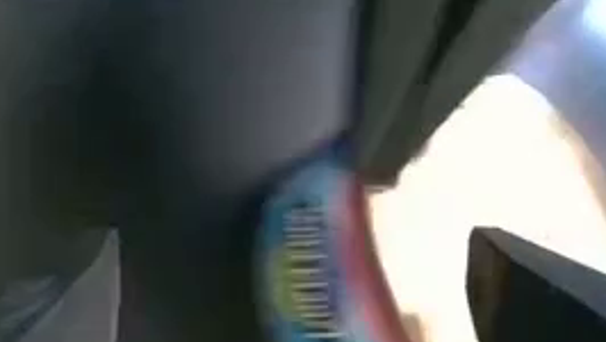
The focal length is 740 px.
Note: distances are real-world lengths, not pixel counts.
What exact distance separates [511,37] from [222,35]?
0.267ft

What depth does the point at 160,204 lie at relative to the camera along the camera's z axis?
159 mm

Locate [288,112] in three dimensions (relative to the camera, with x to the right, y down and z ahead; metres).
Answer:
(-0.004, -0.016, 0.196)

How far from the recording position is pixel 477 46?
0.134 metres

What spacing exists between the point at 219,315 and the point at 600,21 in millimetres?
270

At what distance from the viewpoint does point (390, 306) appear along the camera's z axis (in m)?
0.135

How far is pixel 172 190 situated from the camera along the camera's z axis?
0.163 meters

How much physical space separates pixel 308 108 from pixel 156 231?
6.4cm

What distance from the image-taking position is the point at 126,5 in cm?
17.3

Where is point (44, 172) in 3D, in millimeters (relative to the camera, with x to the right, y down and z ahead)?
(-52, 0, 144)

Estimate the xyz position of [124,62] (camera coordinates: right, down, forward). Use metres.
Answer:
(-0.042, -0.025, 0.167)

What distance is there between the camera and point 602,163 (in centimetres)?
30.1

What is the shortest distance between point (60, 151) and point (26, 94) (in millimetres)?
14

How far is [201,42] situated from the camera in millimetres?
185

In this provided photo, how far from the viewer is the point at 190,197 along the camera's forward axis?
0.542 feet

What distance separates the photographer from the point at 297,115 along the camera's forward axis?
0.198 meters

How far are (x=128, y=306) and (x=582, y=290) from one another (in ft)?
0.296
